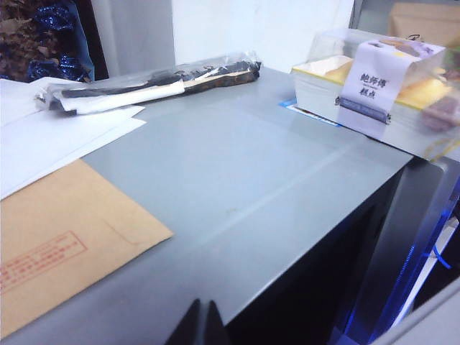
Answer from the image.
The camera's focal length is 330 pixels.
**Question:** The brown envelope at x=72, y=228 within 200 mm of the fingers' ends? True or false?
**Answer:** true

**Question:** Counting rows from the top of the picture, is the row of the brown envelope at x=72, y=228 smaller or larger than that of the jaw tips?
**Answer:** smaller

